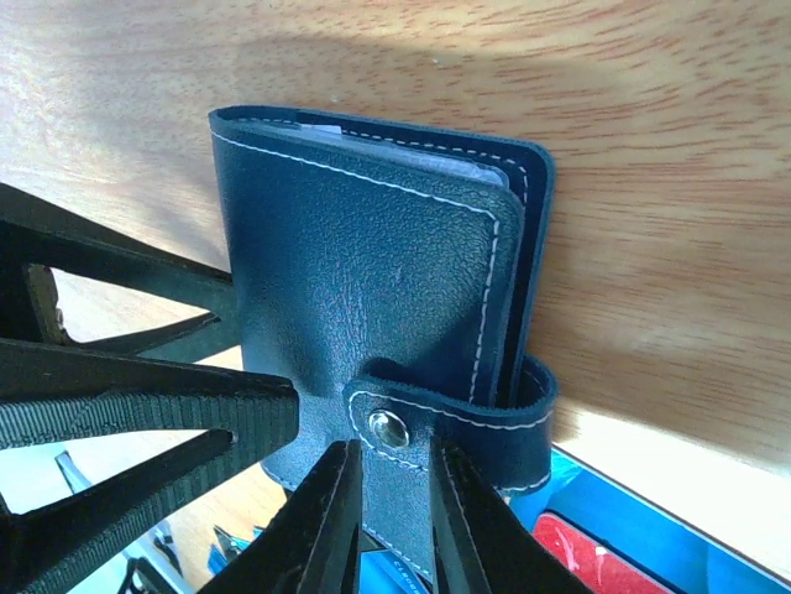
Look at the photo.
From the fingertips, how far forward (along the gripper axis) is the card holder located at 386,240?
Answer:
roughly 0.8 centimetres
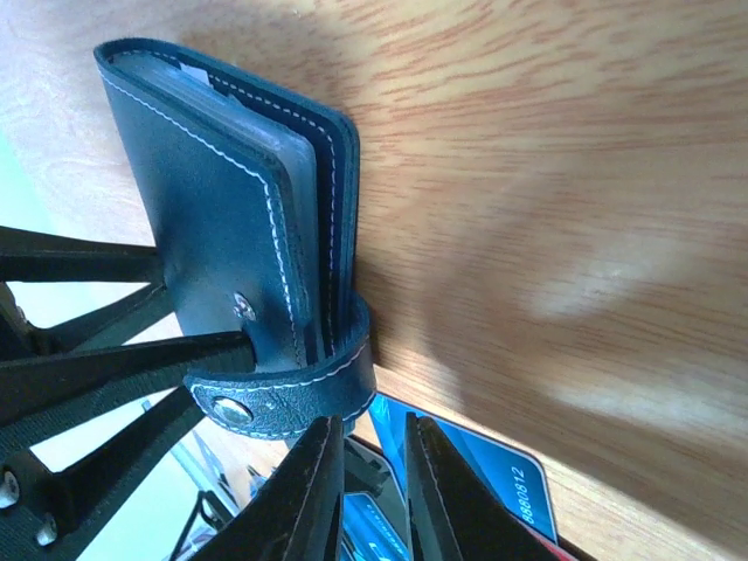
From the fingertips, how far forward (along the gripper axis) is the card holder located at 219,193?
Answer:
roughly 1.5 centimetres
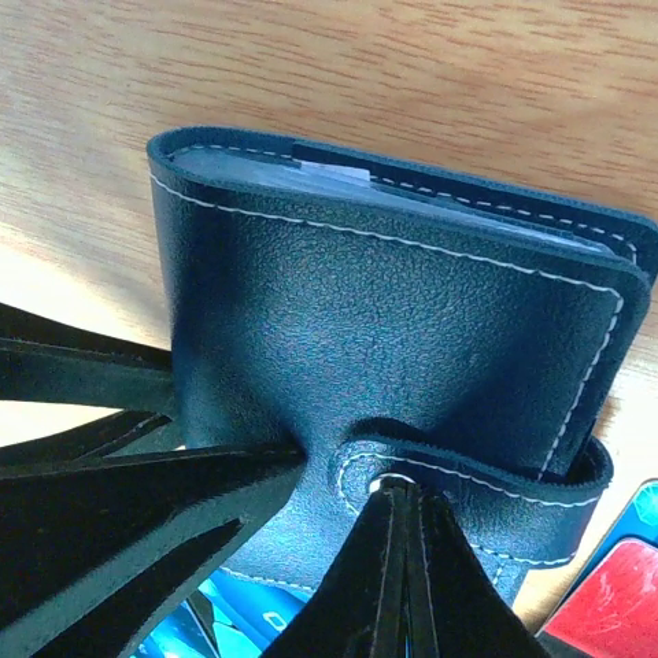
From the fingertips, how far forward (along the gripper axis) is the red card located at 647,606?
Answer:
roughly 0.5 centimetres
